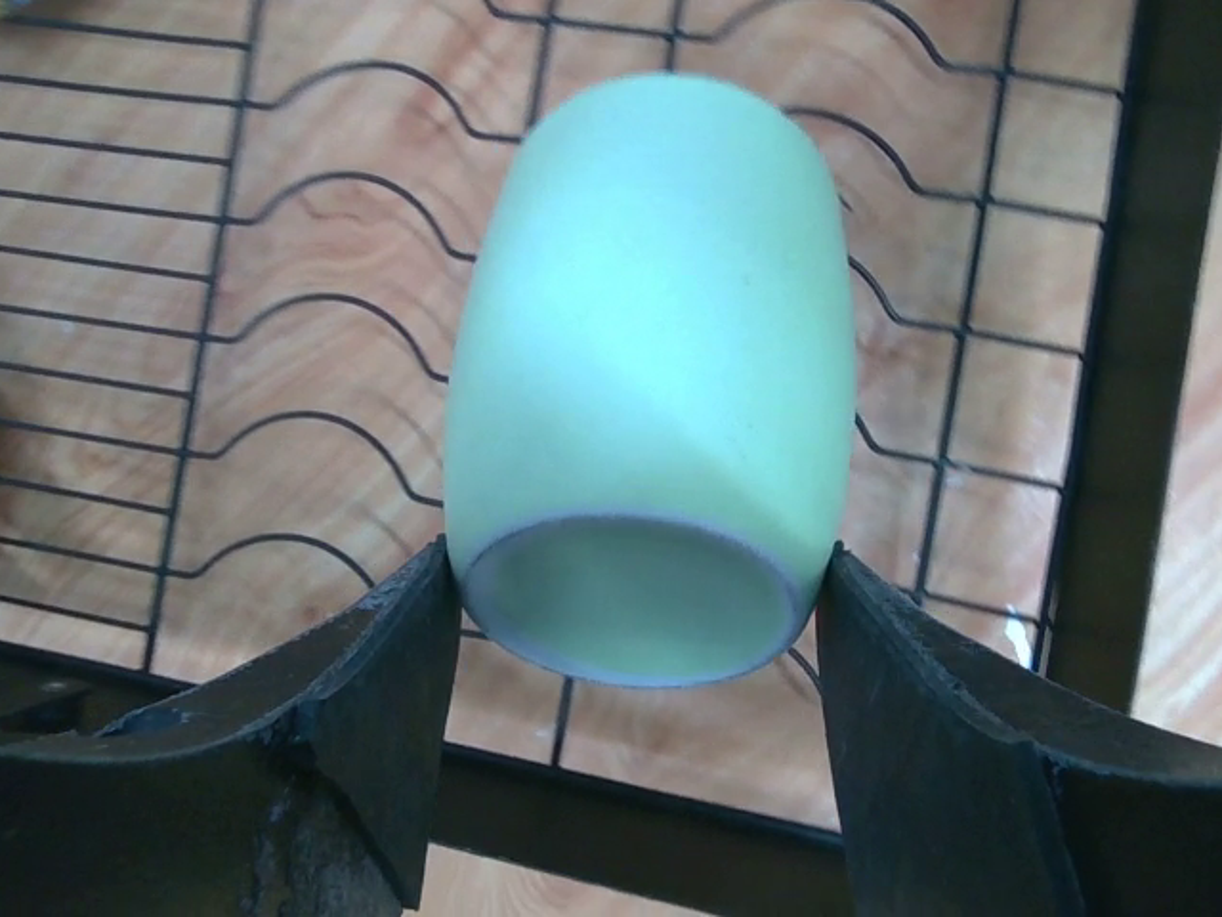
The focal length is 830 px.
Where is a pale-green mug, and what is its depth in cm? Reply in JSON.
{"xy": [650, 409], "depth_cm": 11.2}
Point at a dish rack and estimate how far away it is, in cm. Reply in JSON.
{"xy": [104, 295], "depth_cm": 27.4}
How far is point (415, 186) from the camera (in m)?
0.26
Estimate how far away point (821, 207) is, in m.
0.14
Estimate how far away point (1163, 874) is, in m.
0.05
